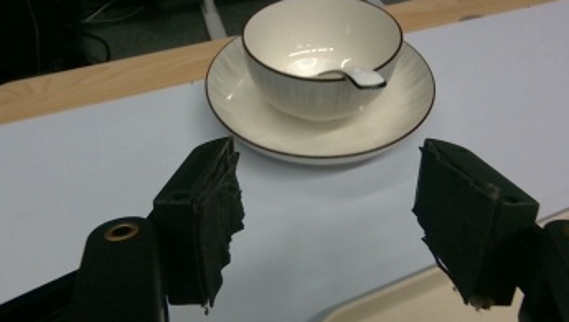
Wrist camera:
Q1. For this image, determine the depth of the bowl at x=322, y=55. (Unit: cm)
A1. 30.2 cm

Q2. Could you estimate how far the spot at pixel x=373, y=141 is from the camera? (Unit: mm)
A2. 267 mm

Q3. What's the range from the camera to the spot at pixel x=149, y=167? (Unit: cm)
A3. 27.4 cm

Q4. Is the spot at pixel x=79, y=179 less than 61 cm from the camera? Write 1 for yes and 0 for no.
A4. 1

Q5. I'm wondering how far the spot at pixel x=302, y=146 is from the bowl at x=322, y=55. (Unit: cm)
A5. 8.7 cm

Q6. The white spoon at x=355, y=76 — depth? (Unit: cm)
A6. 19.6 cm

